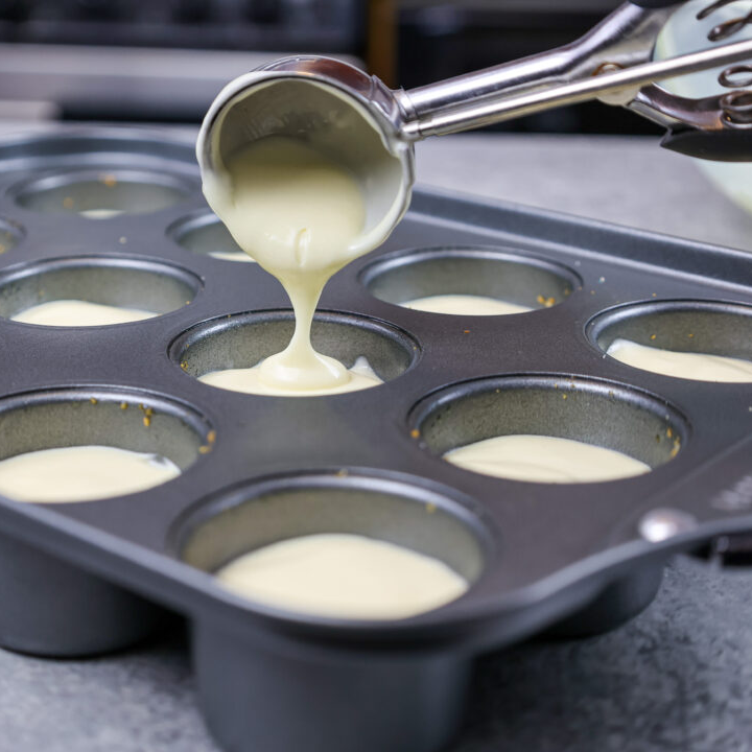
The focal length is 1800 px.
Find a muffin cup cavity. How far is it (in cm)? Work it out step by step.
Location: (330, 515)
Edges: (186, 518), (477, 524)
Size in pixels = sqrt((477 - 186)^2 + (524 - 518)^2) = 291 px
Physical size ≈ 6.5 cm
Distance = focal length * physical size / size in pixels = 1800 * 6.5 / 291 = 40.2 cm
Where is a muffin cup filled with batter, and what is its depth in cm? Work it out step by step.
Location: (59, 474)
Edges: (10, 648), (100, 386)
Size in pixels = sqrt((100 - 10)^2 + (648 - 386)^2) = 277 px
Physical size ≈ 6.7 cm
Distance = focal length * physical size / size in pixels = 1800 * 6.7 / 277 = 43.5 cm
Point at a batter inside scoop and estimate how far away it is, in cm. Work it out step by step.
Location: (294, 249)
Edges: (283, 138), (308, 395)
Size in pixels = sqrt((308 - 283)^2 + (395 - 138)^2) = 258 px
Physical size ≈ 6.9 cm
Distance = focal length * physical size / size in pixels = 1800 * 6.9 / 258 = 48.1 cm
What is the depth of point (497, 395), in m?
0.46
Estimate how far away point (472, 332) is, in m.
0.49
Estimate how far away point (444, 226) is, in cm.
57.5
